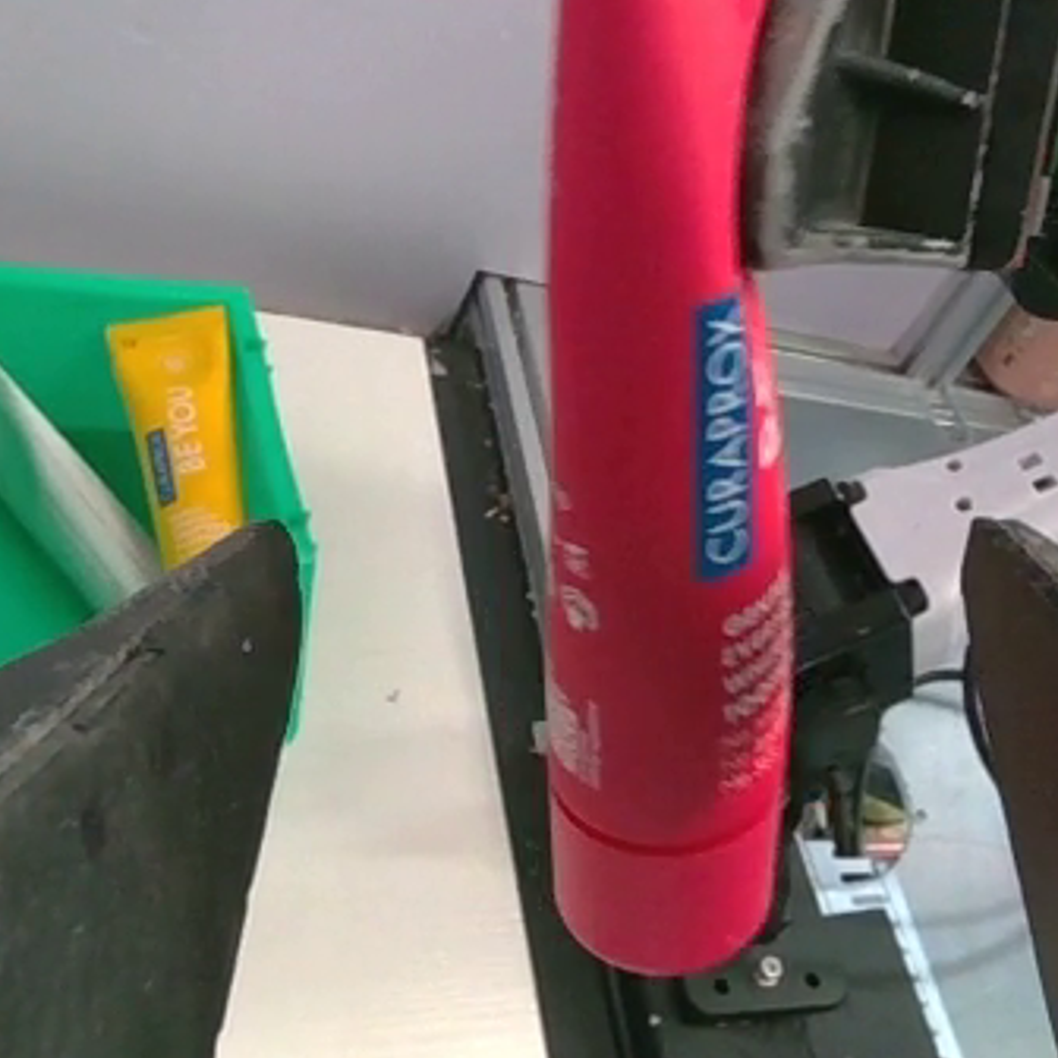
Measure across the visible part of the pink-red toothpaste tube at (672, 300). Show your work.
Actual size ≈ 2.0 cm
Edge pixels: (549, 299), (756, 301)
Apparent size = √((756 − 549)² + (301 − 299)²) = 207 px
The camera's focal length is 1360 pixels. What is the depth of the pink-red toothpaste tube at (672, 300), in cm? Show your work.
Distance = focal length × actual size ÷ apparent size = 1360 × 2.0 ÷ 207 = 13.1 cm
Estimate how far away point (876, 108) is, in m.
0.192
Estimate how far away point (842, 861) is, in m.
0.569
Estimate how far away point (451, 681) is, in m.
0.555
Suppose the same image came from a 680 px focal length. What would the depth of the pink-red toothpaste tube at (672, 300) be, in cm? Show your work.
Distance = focal length × actual size ÷ apparent size = 680 × 2.0 ÷ 207 = 6.6 cm
